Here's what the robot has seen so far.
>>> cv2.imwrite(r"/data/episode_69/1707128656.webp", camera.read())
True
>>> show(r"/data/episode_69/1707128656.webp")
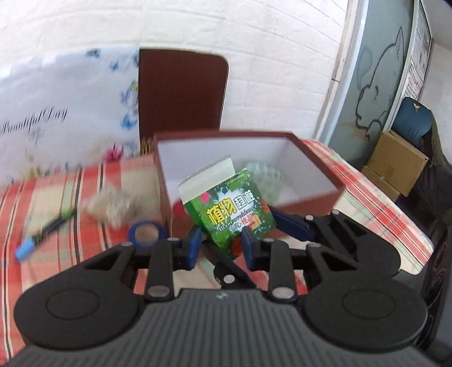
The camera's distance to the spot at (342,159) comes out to 62.4 cm.
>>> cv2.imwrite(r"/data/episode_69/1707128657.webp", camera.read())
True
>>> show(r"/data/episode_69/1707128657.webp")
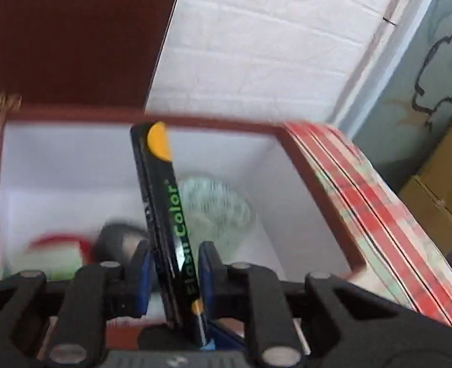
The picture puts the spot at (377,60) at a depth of 71.4 cm.
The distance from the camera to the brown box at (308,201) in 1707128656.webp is 27.0 cm.
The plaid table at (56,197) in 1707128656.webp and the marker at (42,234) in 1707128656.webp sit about 9.3 cm from each other.
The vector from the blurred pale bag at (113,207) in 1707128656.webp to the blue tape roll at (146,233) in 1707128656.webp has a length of 6.5 cm.
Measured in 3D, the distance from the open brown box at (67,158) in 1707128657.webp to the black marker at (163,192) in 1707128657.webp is 22.1 cm.
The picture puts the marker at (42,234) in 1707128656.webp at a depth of 23.4 cm.
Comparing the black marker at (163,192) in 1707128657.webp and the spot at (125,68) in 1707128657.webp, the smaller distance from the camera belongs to the black marker at (163,192) in 1707128657.webp.
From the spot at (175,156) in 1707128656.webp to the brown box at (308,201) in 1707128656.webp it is 23.2 cm.
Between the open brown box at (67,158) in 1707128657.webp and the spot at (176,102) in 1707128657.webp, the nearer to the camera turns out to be the open brown box at (67,158) in 1707128657.webp.
